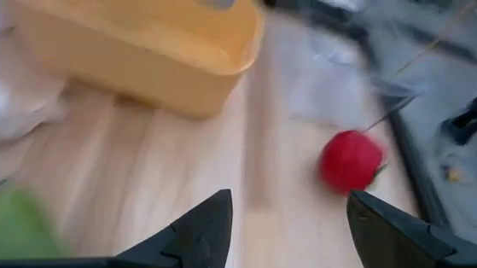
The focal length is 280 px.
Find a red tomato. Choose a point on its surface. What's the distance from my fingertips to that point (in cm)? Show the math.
Where the fingertips would meet: at (293, 202), depth ≈ 10.9 cm
Red tomato: at (351, 160), depth ≈ 27.1 cm
Forward = object depth − fingertip depth = 27.1 − 10.9 = 16.2 cm
Right of the fingertips ≈ 7.3 cm
Down from the fingertips ≈ -1.3 cm
Total distance = √(forward² + right² + down²) = √(16.2² + 7.3² + (-1.3)²) = 17.8 cm
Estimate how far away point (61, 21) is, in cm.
20.2
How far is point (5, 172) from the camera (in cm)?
20.1
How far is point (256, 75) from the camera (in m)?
0.372
